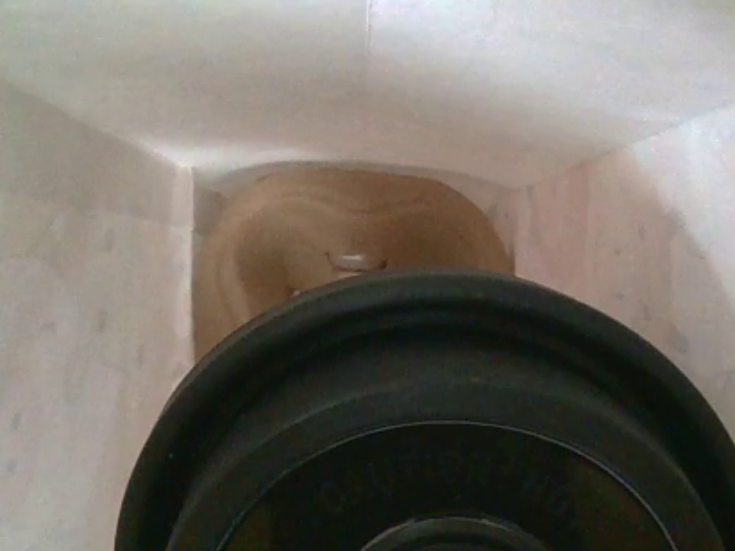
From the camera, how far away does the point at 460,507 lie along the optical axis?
71 millimetres

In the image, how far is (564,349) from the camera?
81mm

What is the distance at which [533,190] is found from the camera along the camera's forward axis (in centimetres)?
19.9

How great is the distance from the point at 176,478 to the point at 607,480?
2.06 inches

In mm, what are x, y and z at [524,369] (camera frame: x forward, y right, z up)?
(74, 17, -10)

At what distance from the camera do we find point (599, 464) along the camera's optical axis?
0.229ft

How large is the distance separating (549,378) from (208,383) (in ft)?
0.132

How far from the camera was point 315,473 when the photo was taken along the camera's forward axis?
72 millimetres

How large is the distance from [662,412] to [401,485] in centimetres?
3.5

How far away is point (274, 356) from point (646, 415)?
1.78 inches

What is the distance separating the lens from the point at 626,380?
0.082 m

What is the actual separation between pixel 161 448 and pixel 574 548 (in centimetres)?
5.1

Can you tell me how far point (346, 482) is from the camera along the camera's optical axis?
72 mm

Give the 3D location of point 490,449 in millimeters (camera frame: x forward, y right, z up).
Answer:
(71, 13, -18)

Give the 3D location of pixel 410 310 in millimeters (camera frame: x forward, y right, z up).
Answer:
(83, 5, -4)

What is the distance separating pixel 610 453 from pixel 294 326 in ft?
0.126

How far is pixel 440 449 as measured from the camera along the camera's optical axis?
0.071 m

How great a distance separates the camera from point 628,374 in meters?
0.081
